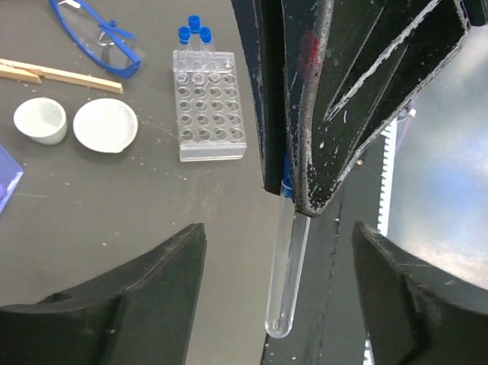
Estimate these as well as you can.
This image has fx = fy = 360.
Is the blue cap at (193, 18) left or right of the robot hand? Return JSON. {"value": "left"}
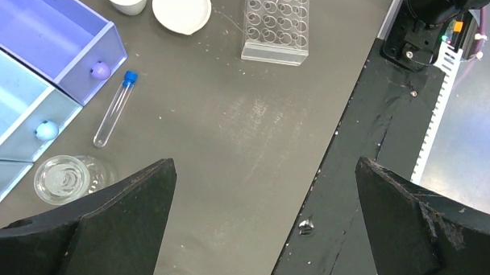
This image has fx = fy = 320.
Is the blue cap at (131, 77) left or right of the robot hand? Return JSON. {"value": "left"}
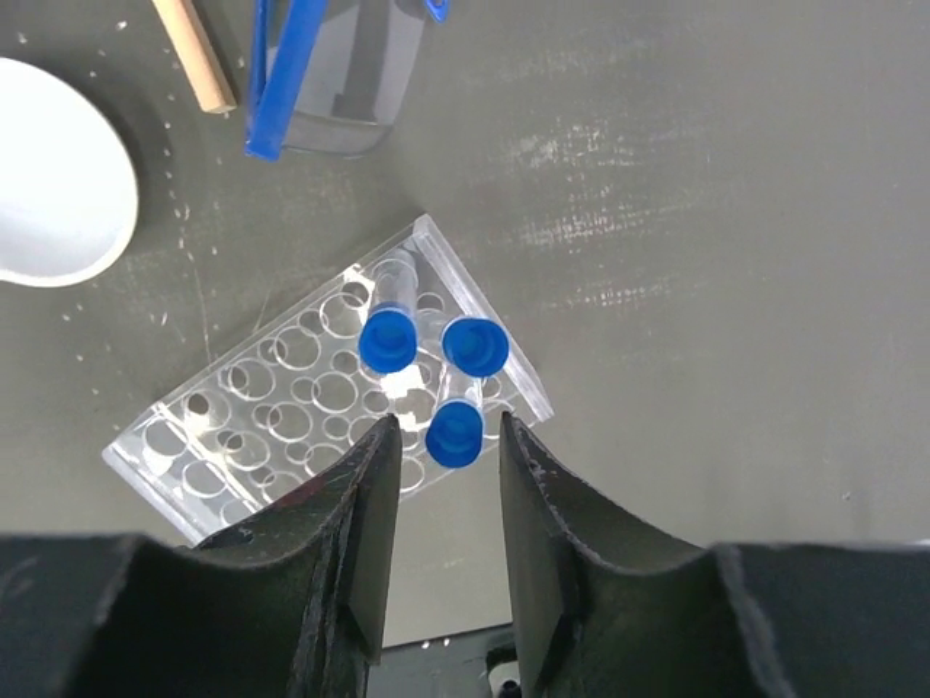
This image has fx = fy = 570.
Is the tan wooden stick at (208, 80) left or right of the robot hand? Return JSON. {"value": "left"}
